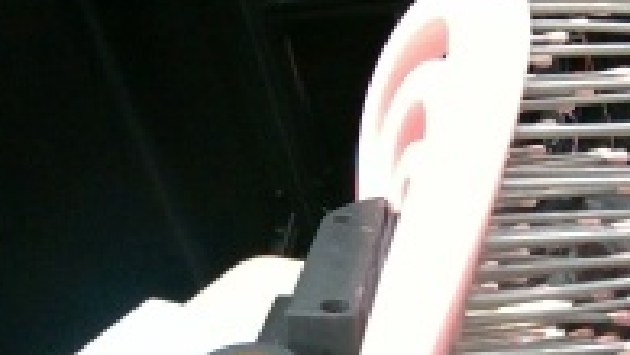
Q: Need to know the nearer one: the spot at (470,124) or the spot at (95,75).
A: Going with the spot at (470,124).
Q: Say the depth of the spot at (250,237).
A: 1.58 m or so.
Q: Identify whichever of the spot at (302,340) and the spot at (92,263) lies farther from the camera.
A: The spot at (92,263) is further.
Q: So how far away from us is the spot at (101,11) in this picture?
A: About 1.26 m from the camera.
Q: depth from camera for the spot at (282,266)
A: Looks like 0.57 m.
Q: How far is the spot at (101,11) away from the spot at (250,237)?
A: roughly 0.56 m
